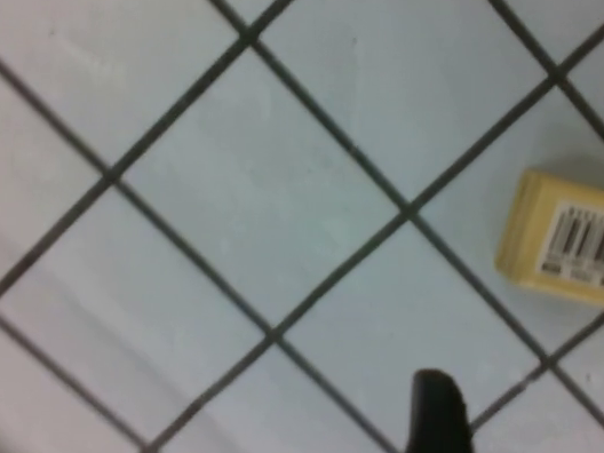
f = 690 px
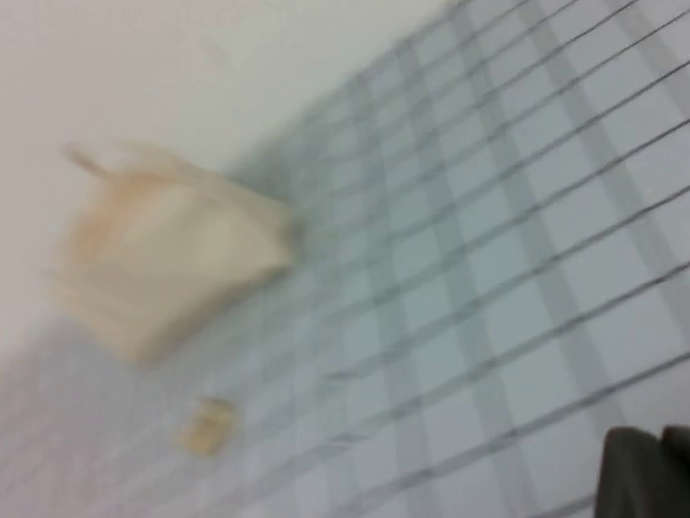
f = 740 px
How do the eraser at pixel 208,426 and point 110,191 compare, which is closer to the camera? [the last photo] eraser at pixel 208,426
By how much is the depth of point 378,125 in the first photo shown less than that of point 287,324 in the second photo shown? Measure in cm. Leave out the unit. 10.6
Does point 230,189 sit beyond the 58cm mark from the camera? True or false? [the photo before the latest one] False.
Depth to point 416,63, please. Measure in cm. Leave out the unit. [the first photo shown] 38.6
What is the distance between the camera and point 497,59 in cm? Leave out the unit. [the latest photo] 53.1
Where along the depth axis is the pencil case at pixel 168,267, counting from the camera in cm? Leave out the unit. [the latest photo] 56.8
